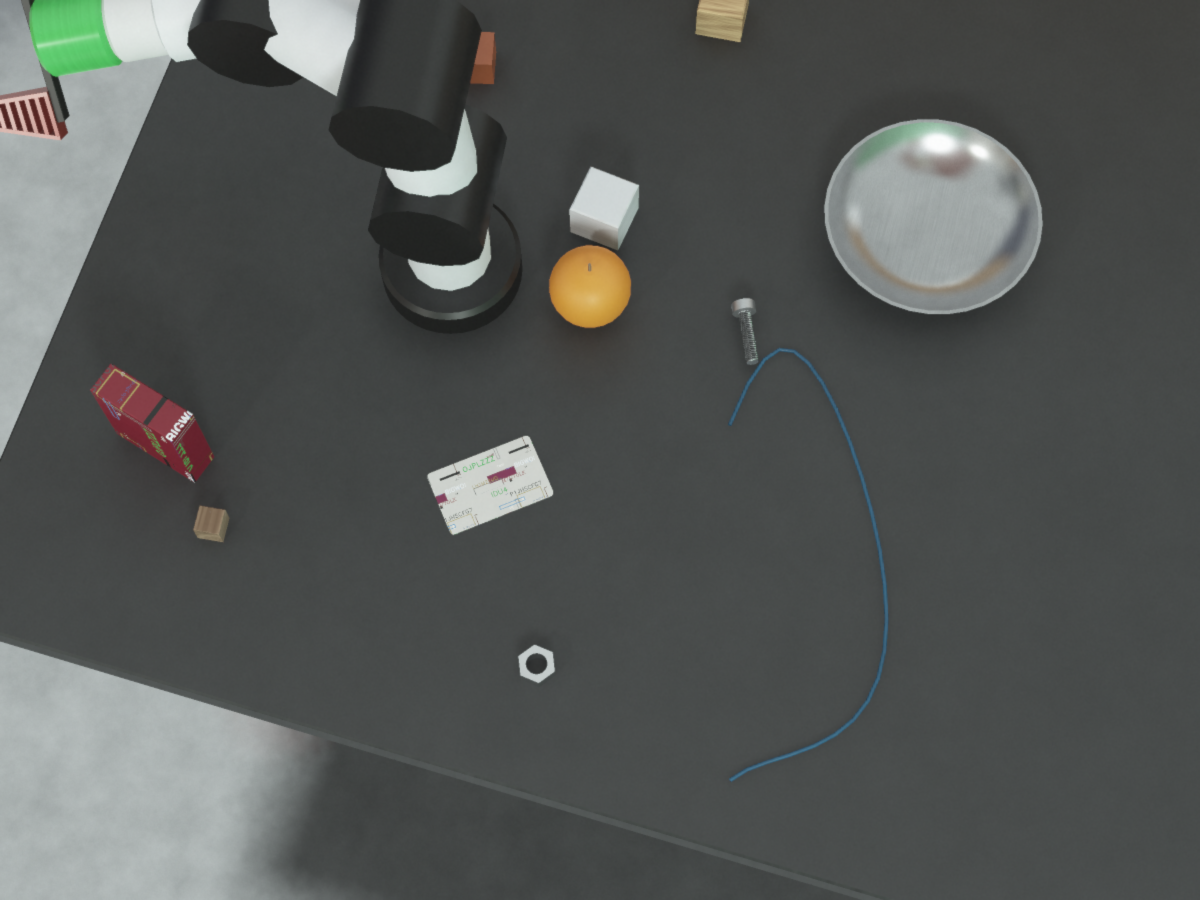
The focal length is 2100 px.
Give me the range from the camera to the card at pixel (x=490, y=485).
5.4 ft.
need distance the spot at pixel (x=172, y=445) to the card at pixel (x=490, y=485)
0.8 ft.
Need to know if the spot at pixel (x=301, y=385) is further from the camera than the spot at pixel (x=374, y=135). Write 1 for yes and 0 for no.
1
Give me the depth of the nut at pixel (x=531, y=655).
5.2 ft.
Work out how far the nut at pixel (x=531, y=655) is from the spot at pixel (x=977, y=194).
1.7 ft.
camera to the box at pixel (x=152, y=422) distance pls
5.1 ft.
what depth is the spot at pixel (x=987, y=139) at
5.6 ft.
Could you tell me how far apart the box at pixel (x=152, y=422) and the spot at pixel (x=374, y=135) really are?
1.0 ft.
